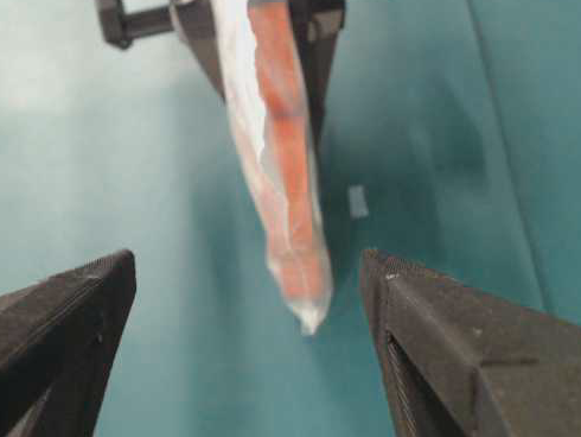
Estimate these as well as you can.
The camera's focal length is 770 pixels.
Question: If you stretched a string from point <527, 43> straight to point <421, 170>, how long would it be? Use inches. Tell me briefly.
Answer: Best guess: 4.3 in.

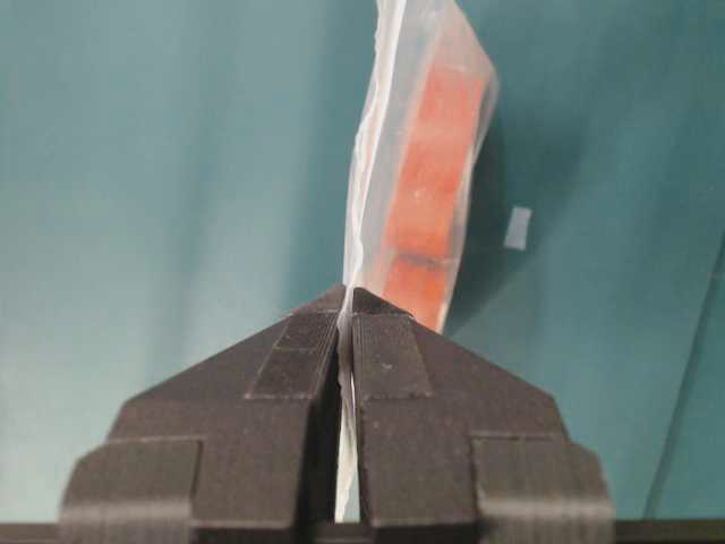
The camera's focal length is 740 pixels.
Question: If you stretched a string from point <79, 336> straight to point <700, 35>, how long would it be? Use inches. Tell me briefly.
Answer: Best guess: 12.5 in.

